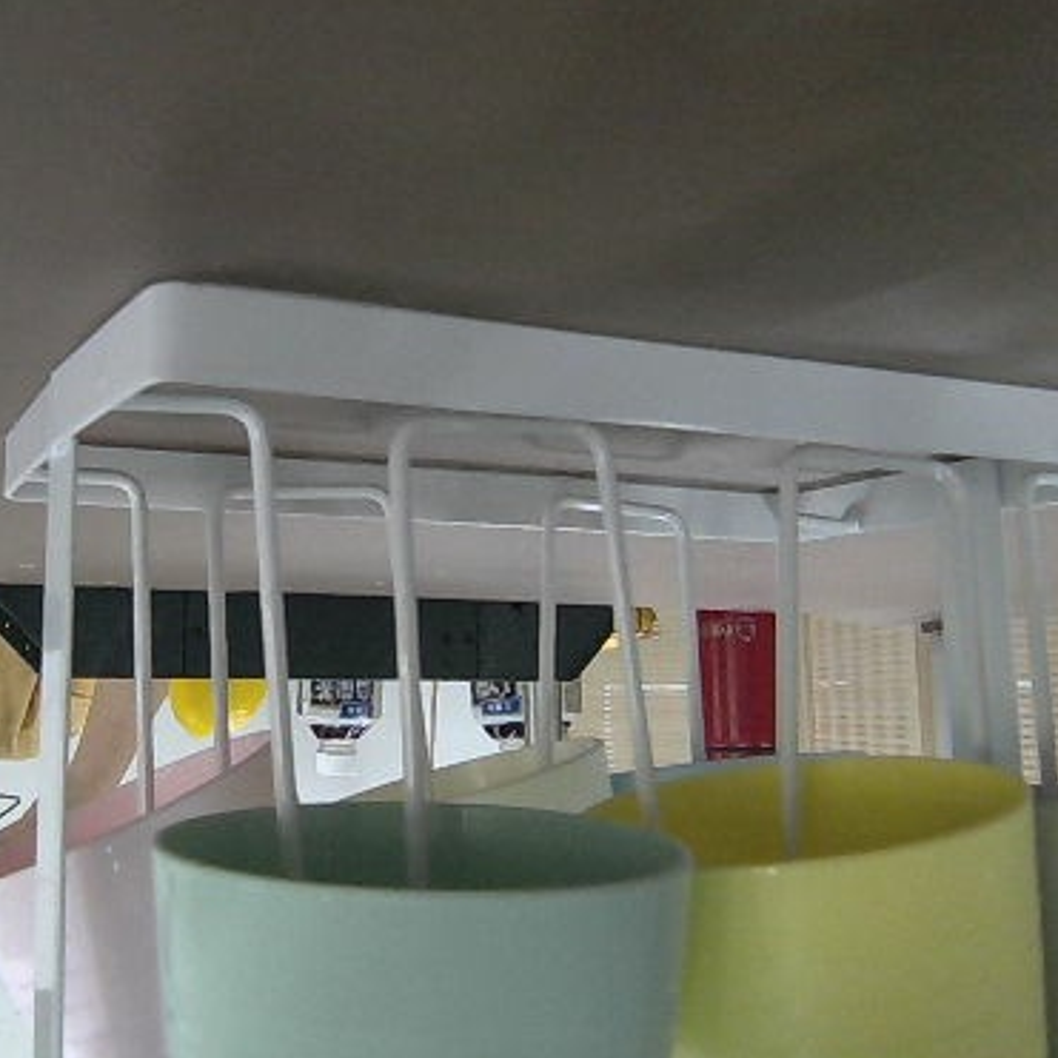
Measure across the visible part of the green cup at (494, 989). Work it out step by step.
Actual size ≈ 6.7 cm
Opposite edges: (163, 989), (677, 989)
Size in pixels = 677 - 163 = 514 px
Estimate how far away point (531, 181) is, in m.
0.151
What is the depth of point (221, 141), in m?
0.140
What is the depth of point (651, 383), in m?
0.214
